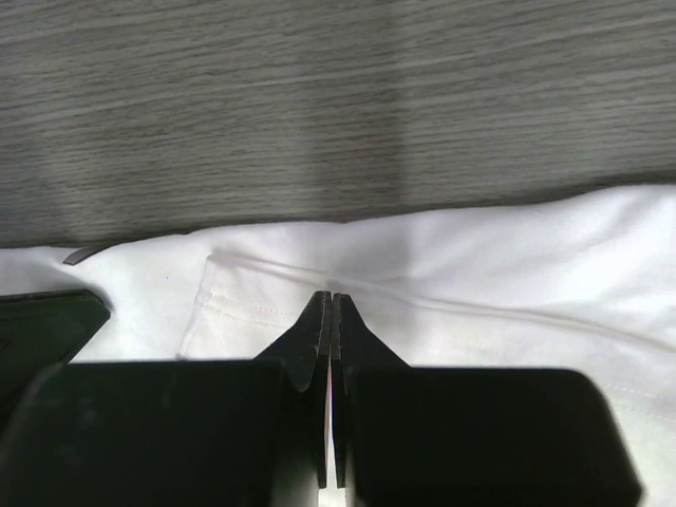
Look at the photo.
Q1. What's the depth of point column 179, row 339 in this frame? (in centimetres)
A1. 17.4 centimetres

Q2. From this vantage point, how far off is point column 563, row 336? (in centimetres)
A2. 14.0 centimetres

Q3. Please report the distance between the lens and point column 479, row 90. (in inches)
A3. 5.0 inches

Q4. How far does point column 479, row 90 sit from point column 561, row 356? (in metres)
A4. 0.094 metres

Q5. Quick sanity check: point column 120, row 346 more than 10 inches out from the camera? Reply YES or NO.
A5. NO

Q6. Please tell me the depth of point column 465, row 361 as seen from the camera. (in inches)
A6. 6.0 inches

